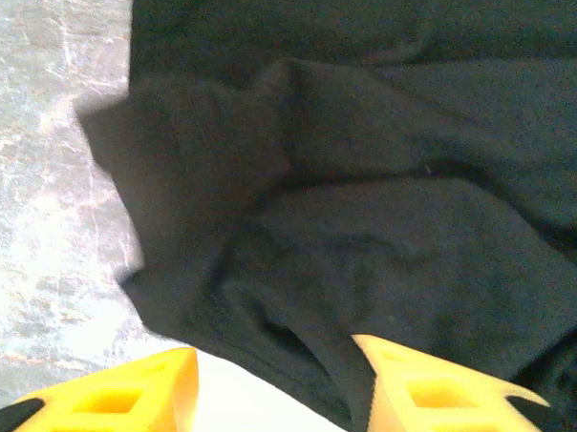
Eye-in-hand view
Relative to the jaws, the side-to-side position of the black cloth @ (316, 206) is 0.021 metres to the right.
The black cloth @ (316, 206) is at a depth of 0.177 metres.
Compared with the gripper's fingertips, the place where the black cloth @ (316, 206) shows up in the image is higher.
